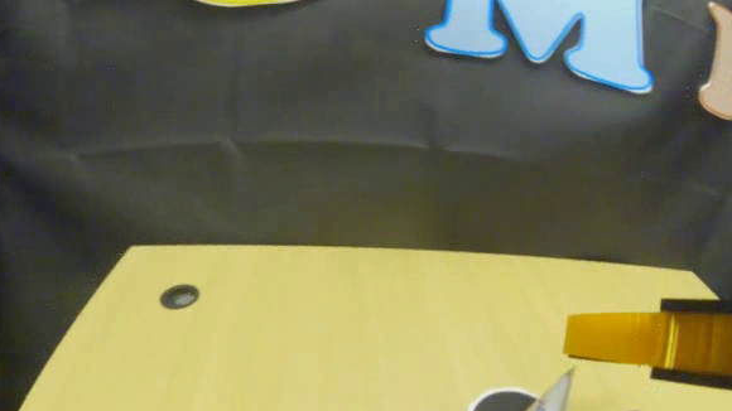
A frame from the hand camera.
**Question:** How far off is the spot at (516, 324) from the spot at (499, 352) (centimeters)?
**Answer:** 7.8

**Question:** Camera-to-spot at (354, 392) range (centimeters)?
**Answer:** 38.4

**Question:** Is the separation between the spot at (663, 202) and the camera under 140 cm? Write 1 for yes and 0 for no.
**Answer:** 1

